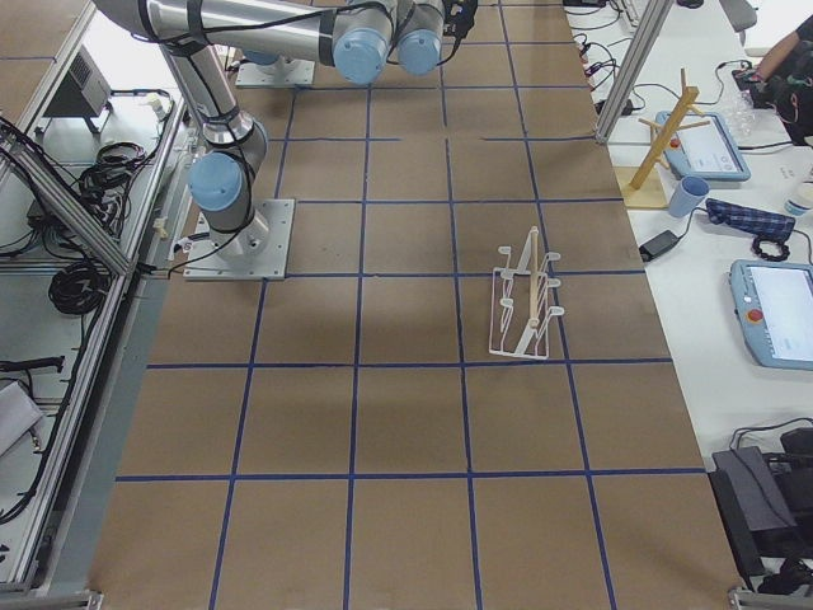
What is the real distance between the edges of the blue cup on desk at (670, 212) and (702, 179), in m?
0.121
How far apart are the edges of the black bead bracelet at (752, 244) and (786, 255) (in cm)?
9.1
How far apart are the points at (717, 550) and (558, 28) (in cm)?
166.8
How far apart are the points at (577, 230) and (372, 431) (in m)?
0.743
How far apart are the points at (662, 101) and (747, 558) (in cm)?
140.1
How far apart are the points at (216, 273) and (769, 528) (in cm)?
129.9
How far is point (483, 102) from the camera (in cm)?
150.2
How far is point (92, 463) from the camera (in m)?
1.735
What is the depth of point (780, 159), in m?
1.471
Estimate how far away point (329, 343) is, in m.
1.089
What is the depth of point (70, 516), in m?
1.658
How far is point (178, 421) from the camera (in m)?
1.003
